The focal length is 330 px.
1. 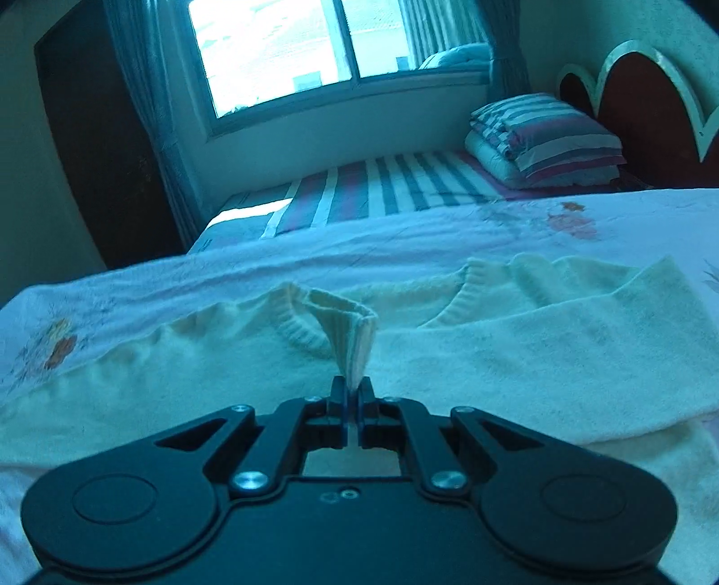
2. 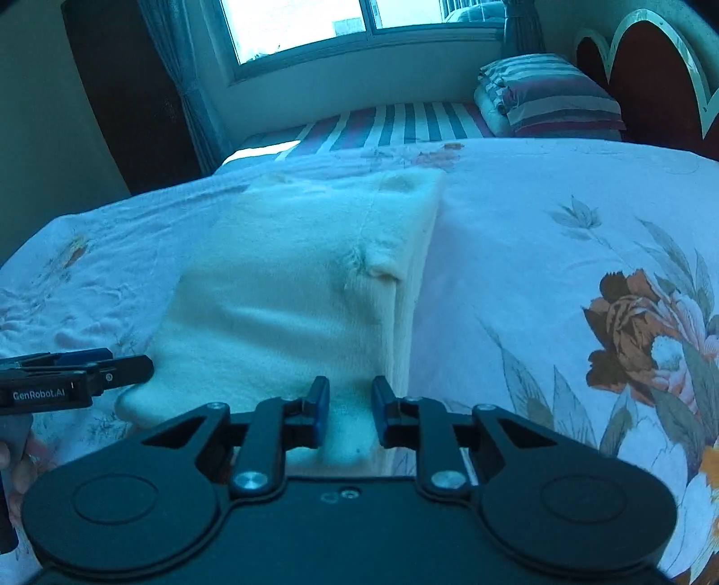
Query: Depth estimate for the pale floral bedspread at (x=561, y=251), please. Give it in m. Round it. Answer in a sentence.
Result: The pale floral bedspread at (x=561, y=251) sits about 0.2 metres away.
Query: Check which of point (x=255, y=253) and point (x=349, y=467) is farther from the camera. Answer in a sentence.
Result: Point (x=255, y=253) is further away.
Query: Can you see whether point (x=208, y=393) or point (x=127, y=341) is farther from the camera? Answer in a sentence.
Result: The farther one is point (x=127, y=341).
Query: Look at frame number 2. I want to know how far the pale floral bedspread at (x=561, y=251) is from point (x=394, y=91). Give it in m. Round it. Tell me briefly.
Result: Estimated: 1.8 metres.
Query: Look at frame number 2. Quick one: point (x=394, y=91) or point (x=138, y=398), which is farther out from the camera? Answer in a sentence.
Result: That's point (x=394, y=91).
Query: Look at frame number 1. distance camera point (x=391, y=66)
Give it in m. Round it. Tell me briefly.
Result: Looks like 2.4 metres.
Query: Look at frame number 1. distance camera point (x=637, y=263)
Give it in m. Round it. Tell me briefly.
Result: Roughly 0.2 metres from the viewpoint.
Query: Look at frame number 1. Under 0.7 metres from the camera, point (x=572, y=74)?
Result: No.
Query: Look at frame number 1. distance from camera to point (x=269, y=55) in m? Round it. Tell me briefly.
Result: Close to 1.5 metres.
